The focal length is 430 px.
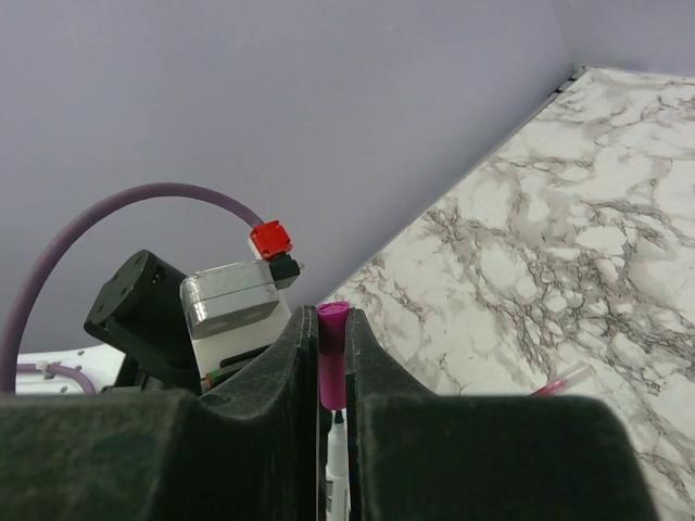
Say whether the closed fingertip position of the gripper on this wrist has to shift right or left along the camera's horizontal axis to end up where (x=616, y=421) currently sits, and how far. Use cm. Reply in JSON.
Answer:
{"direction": "right", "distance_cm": 2.6}

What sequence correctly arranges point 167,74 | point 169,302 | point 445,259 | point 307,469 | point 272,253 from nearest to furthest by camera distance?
point 307,469 < point 272,253 < point 169,302 < point 167,74 < point 445,259

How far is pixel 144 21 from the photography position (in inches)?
20.04

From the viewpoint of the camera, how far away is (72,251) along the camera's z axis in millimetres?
608

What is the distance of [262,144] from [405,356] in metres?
0.370

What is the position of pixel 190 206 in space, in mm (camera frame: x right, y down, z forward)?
(-241, -85, 637)

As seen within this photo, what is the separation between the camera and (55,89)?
0.509 m

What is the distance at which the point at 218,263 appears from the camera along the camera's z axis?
0.695 m

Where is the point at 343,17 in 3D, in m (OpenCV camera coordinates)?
(-0.010, -0.342, 0.588)

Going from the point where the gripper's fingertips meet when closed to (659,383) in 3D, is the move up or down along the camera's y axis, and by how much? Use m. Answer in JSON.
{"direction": "down", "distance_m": 0.091}

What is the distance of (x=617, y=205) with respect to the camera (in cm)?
52.0

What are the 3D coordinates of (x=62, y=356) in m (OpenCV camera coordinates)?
(-0.241, 0.078, 0.352)

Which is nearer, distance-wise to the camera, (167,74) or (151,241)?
(167,74)

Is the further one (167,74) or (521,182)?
(521,182)

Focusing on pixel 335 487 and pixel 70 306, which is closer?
pixel 335 487

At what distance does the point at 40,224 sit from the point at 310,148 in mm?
391

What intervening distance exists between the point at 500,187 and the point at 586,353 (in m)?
0.306

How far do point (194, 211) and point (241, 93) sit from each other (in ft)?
0.610

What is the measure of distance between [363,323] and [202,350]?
126mm

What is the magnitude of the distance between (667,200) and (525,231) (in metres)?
0.162

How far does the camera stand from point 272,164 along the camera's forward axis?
0.650 metres

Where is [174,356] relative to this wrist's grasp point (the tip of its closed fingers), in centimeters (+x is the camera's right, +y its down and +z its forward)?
(-11.1, 4.2, 13.0)

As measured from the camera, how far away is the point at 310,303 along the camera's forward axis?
800 millimetres

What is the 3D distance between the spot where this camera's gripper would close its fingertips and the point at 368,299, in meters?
0.539

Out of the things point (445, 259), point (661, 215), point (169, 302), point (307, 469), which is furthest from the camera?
point (445, 259)

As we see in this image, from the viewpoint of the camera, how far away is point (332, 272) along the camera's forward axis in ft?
2.573

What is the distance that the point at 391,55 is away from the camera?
2.086 ft
